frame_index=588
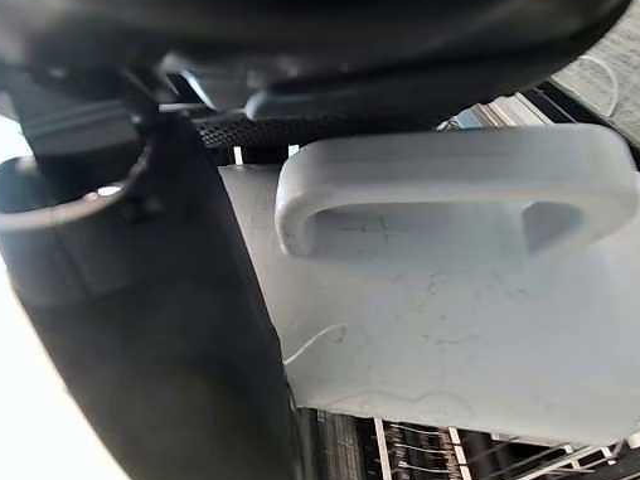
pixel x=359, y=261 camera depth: 85 mm
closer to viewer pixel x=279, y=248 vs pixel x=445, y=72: pixel x=445, y=72
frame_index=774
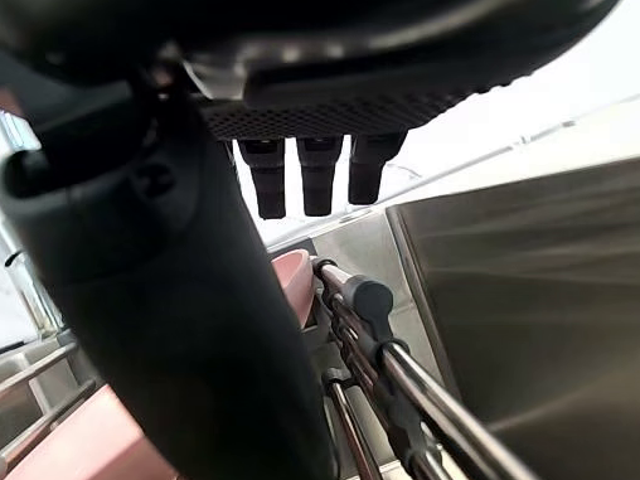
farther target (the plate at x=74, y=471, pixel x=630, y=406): pixel x=630, y=406
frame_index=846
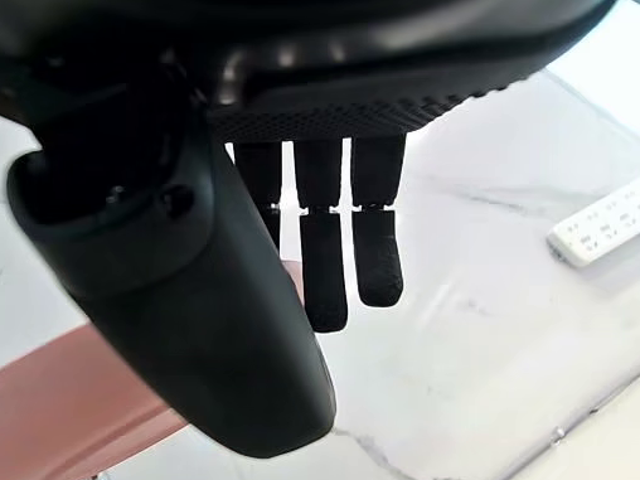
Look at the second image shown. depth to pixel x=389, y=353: 87 mm
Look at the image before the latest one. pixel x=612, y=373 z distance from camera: 200 mm
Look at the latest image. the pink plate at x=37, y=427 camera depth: 132 mm
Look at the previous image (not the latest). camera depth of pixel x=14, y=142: 433 mm
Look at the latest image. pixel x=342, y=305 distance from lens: 133 mm
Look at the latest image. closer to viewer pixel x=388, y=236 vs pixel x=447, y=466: pixel x=388, y=236
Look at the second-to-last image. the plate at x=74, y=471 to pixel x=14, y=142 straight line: 477 mm
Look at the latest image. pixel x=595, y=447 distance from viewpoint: 506 mm
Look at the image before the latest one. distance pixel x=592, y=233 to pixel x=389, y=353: 168 mm
